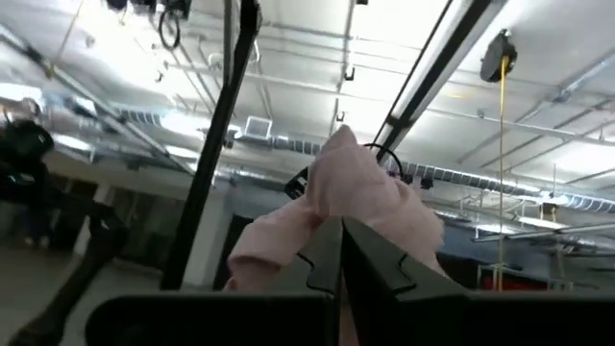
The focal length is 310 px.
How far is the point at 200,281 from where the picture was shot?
508.6cm

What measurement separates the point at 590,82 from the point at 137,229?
6.05m

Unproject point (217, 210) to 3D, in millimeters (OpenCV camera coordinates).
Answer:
(-1627, 593, 5493)

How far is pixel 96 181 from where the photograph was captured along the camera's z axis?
17.397 ft

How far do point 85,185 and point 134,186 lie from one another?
77.2 cm

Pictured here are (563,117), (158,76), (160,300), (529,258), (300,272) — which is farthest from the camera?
(529,258)

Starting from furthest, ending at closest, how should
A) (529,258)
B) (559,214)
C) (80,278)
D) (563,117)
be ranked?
(529,258) > (559,214) > (563,117) > (80,278)

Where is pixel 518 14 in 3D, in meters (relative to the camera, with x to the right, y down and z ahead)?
(1.363, -1.055, 2.000)

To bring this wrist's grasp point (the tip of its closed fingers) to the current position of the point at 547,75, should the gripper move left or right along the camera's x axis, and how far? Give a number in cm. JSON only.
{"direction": "right", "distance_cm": 189.6}

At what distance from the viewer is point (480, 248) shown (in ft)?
16.83

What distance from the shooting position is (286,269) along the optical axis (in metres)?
0.07

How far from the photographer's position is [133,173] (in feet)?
17.95

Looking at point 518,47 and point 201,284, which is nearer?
point 518,47

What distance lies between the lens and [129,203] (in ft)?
17.42

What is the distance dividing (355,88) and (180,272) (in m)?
3.09

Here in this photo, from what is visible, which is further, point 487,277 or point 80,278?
point 487,277

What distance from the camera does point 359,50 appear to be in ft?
9.49

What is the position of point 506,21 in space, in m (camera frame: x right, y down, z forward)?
(1.332, -1.045, 2.069)

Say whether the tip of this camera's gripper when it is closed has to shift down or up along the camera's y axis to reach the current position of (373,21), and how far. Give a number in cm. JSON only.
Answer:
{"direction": "up", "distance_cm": 128.3}

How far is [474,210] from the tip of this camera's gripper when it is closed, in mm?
5680

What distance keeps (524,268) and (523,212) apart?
1012mm

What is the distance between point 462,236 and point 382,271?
5.78 metres

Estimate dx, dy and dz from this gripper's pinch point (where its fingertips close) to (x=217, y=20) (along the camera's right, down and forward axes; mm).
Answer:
(-899, -1528, 2874)

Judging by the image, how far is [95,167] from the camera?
5358mm

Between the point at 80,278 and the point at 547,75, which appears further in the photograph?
the point at 547,75

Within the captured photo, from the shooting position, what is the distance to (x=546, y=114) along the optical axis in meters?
2.93

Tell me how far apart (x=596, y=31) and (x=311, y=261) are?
2828mm
